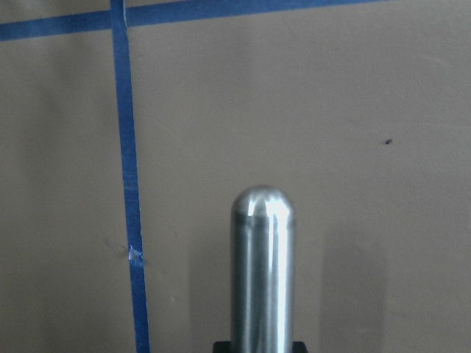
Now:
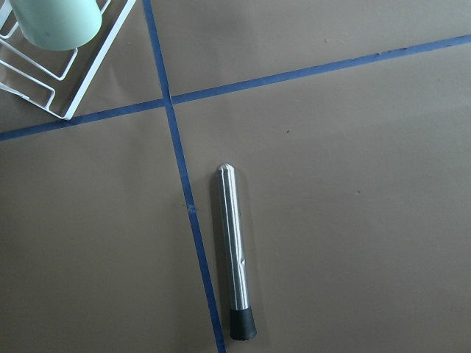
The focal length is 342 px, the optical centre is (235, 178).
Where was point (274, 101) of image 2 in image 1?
[372, 54]
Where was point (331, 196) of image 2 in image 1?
[459, 328]
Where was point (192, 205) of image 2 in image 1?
[138, 251]
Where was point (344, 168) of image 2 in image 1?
out of view
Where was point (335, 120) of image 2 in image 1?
out of view
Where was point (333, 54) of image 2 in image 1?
out of view
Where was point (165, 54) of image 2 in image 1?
out of view
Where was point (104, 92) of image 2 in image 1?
out of view
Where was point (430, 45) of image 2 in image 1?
out of view
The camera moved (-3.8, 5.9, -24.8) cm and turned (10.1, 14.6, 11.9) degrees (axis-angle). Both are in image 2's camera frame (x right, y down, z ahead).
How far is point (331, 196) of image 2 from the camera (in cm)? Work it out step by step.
Same point in image 1: (459, 328)
Lens distortion: small
Corrected for the turn = (459, 328) rotated by (-10.1, -14.6, -11.9) degrees = (392, 340)
Shift in y = 340 - 196 = 144 px
Pixels from centre = 340 - 178 = 162 px
Depth = (focal length · move down - pixels from centre · move ahead) / shift = (342 · 5.9 - 162 · (-24.8)) / 144 = (2017.8 - (-4017.6)) / 144 = 6035.4 / 144 = 41.9 cm
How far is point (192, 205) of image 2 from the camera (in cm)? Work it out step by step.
Same point in image 1: (138, 251)
Lens distortion: small
Corrected for the turn = (138, 251) rotated by (-10.1, -14.6, -11.9) degrees = (52, 362)
Shift in y = 362 - 205 = 157 px
Pixels from centre = 362 - 178 = 184 px
Depth = (focal length · move down - pixels from centre · move ahead) / shift = (342 · 5.9 - 184 · (-24.8)) / 157 = (2017.8 - (-4563.2)) / 157 = 6581 / 157 = 41.9 cm
